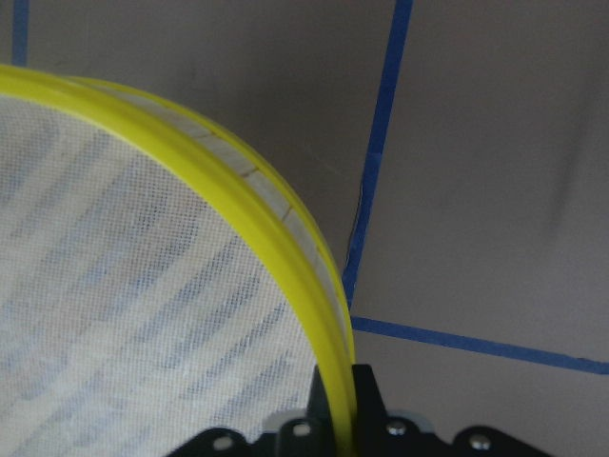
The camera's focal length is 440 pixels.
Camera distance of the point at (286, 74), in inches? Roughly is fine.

Close to 11 inches.

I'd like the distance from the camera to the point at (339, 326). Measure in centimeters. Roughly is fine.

12 centimeters or so.

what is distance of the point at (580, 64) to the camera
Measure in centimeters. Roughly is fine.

That's 27 centimeters.

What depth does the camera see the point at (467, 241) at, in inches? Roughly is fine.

Estimated at 12 inches.

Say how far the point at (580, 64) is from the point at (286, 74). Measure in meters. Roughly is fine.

Estimated: 0.18 meters.

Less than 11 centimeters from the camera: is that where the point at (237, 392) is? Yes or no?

No

